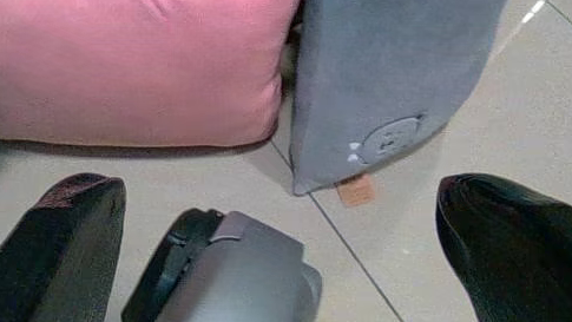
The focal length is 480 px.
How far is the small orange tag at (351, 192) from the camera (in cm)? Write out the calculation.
Real size ≈ 4.5 cm
Endpoints: (339, 197), (372, 186)
Apparent size = √((372 - 339)² + (197 - 186)²) = 35 px
Distance from the camera = focal length · real size / apparent size = 480 · 4.5 / 35 = 61.7 cm
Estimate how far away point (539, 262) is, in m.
0.070
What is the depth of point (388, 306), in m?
0.537
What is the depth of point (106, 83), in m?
0.446
